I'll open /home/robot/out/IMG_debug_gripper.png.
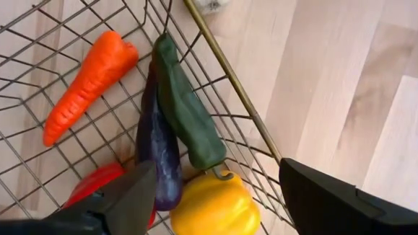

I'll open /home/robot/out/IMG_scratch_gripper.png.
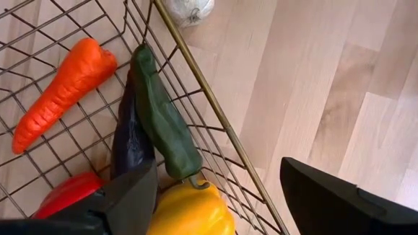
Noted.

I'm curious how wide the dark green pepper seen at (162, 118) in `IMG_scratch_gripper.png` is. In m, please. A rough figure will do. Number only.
0.03
